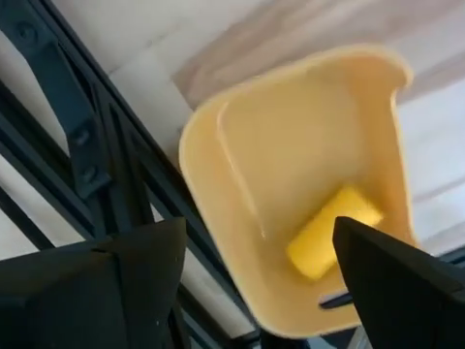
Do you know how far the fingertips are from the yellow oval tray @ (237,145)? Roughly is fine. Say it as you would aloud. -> four inches
